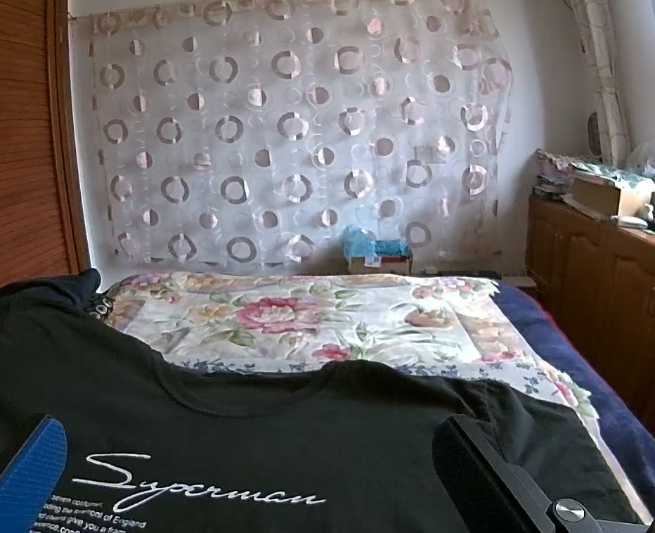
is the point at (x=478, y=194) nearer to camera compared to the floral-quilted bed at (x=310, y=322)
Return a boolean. false
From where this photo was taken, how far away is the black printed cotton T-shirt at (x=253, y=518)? about 0.26 metres
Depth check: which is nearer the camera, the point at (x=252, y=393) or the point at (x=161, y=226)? the point at (x=252, y=393)
